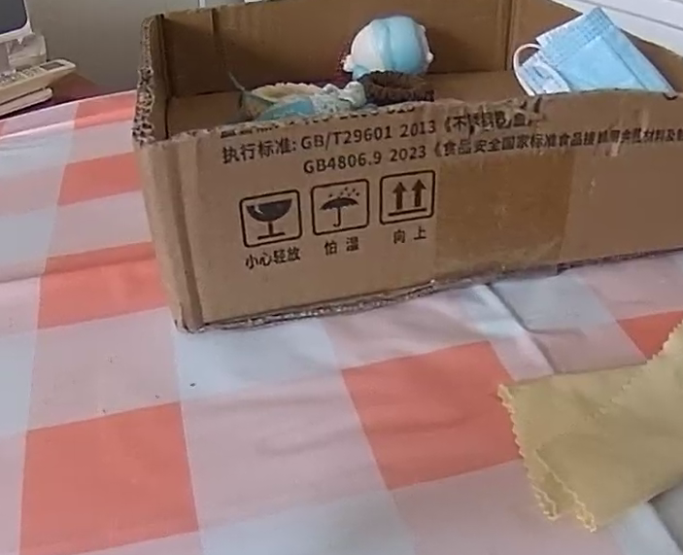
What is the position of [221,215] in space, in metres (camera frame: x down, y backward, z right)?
(-0.021, -0.239, -0.040)

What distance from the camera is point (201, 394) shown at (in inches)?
9.48

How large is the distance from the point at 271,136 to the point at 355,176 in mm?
33

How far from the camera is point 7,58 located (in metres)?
0.723

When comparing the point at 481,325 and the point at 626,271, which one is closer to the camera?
the point at 481,325

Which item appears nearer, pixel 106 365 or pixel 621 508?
pixel 621 508

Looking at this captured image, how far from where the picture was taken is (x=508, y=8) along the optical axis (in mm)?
481

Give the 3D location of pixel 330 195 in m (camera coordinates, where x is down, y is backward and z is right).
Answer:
(-0.028, -0.248, -0.004)

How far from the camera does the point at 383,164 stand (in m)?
0.246

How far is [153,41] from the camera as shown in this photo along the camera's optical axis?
37.1 cm

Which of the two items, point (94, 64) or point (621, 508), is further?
point (94, 64)

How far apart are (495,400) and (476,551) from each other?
63mm

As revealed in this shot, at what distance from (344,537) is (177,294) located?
0.354 feet

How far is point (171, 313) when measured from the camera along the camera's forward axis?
260mm

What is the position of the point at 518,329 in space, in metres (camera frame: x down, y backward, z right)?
(0.018, -0.264, 0.066)

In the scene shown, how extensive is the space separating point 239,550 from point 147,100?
0.162 metres

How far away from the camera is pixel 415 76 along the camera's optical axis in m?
0.422

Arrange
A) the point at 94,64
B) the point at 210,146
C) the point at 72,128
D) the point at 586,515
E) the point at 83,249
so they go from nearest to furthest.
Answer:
the point at 586,515 < the point at 210,146 < the point at 83,249 < the point at 72,128 < the point at 94,64

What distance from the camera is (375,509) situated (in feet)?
0.647

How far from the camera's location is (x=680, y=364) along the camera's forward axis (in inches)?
9.36

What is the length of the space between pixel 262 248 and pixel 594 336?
12.7cm

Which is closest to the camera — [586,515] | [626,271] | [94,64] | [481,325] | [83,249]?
[586,515]

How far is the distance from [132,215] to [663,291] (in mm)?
249
